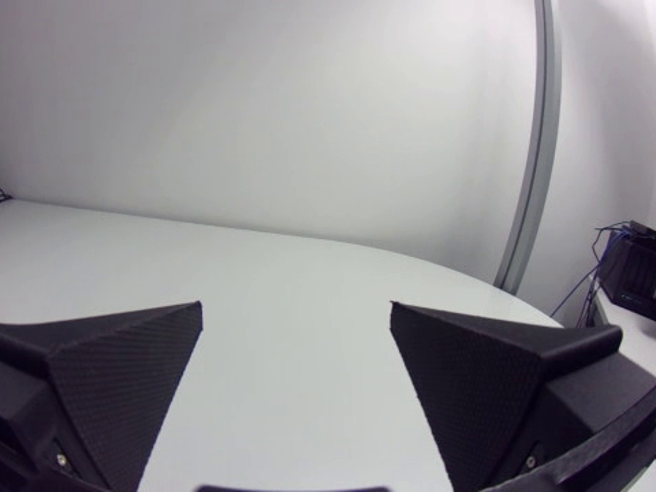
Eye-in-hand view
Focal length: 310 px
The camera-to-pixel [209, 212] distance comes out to 769 mm.
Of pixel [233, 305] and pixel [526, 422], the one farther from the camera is pixel [233, 305].
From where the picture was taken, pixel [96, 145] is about 656 mm away.
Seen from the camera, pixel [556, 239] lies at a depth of 938 mm.
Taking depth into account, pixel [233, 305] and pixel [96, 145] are 655 mm apart.
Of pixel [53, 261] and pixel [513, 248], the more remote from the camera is pixel [513, 248].
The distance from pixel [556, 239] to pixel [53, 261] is 1462 mm.
